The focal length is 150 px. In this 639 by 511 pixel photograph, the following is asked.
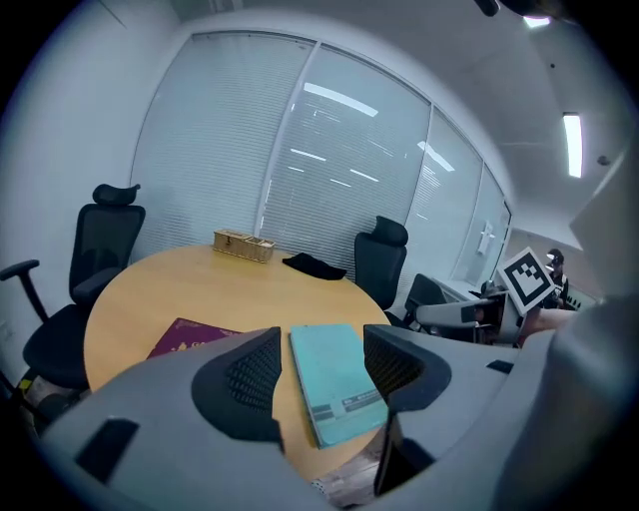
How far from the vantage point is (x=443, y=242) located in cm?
127.7

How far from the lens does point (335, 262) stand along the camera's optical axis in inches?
42.50

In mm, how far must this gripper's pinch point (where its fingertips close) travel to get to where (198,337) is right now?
258

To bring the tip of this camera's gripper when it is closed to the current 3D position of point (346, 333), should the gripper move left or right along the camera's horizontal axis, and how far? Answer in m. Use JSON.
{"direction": "right", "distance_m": 0.060}

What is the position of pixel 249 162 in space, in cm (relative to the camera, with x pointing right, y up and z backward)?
(-41.1, 53.9, -74.6)

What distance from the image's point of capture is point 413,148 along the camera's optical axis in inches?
36.09

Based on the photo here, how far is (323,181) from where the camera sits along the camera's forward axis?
88.5 cm

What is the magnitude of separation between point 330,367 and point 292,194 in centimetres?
87.8

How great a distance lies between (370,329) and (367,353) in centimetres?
1.8

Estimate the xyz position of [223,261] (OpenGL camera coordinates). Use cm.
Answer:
(-41.7, -3.0, -58.5)

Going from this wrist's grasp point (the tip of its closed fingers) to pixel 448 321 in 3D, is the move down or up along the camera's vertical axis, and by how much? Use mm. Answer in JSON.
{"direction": "down", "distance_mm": 22}

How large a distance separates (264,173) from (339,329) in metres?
0.88

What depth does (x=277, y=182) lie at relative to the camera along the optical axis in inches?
32.61

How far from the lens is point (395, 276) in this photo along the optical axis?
1.05 meters

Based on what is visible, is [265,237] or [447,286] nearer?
[265,237]

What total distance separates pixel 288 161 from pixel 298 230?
16.85 inches

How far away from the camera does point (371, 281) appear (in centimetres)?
96.8

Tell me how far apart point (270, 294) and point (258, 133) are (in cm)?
89.2

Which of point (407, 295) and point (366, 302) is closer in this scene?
point (366, 302)

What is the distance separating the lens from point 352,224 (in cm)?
101.8

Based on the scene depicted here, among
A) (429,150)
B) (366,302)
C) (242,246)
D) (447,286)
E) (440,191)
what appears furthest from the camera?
(447,286)

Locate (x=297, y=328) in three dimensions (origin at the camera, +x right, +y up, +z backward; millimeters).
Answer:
(-54, -172, -328)

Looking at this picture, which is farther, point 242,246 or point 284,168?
point 284,168

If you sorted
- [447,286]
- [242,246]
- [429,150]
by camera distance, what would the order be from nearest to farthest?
[242,246] < [429,150] < [447,286]

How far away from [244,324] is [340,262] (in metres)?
0.84

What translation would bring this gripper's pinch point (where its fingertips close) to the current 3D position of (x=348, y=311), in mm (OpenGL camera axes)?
(94, -147, -398)

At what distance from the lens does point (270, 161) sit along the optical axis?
0.77 meters
